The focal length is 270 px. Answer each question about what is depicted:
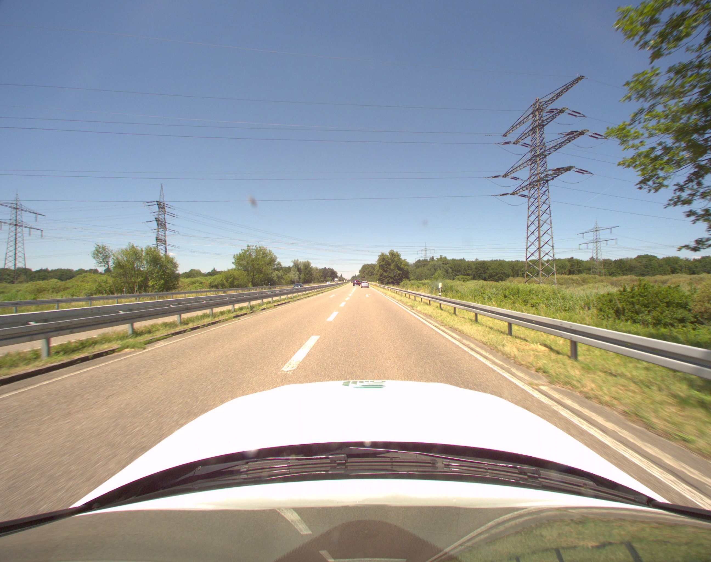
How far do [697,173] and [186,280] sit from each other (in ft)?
214

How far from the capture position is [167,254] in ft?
123

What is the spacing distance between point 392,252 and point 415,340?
72.1 metres

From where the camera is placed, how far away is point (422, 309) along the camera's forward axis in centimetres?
1308

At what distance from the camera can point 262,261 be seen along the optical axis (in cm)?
7179

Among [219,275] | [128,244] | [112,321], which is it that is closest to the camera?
[112,321]

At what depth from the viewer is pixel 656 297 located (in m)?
15.7

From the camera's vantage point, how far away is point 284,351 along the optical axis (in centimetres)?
589

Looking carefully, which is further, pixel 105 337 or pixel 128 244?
pixel 128 244

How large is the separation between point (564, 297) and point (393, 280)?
55.4m

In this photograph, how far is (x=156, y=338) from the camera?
7276mm

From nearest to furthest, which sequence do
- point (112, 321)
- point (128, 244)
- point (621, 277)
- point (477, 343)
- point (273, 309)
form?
point (477, 343)
point (112, 321)
point (273, 309)
point (128, 244)
point (621, 277)

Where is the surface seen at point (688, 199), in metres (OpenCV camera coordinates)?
(6.86, -1.65, 5.56)

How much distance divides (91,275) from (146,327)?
37322mm

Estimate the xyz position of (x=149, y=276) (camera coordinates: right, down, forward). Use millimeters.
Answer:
(-28625, -406, 36008)

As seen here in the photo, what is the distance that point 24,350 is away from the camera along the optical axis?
591 centimetres

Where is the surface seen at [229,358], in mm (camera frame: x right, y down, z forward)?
(-2682, 1594, 5433)

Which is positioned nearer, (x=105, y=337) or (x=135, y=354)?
(x=135, y=354)

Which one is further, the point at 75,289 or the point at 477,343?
the point at 75,289

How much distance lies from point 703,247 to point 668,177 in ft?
5.60

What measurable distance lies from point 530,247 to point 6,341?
3908cm

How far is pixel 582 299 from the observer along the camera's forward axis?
2086 centimetres

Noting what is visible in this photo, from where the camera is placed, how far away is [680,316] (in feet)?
48.4
